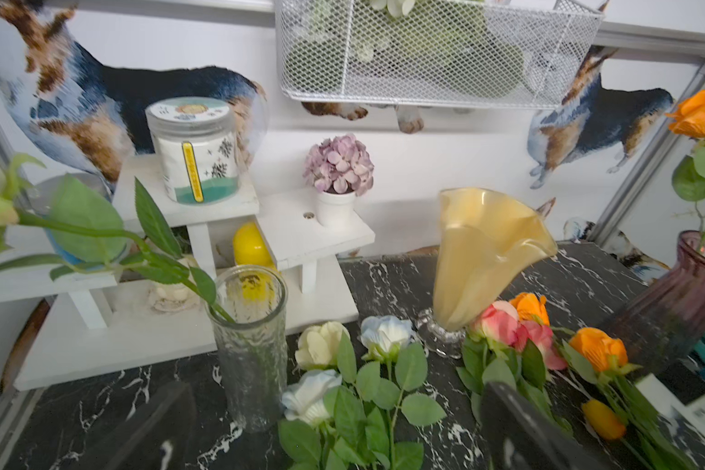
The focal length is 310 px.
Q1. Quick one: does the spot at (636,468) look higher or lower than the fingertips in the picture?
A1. lower

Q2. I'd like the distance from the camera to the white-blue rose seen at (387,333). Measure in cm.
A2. 43.7 cm

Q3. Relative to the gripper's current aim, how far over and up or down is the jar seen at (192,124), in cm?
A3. left 13.9 cm, up 3.7 cm

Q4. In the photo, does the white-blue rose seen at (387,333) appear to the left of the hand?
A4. no

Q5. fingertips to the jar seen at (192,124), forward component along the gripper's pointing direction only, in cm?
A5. 23.7 cm

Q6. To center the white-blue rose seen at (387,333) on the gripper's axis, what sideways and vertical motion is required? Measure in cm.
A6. right 6.8 cm, down 23.8 cm

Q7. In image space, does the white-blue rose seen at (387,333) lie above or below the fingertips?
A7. above

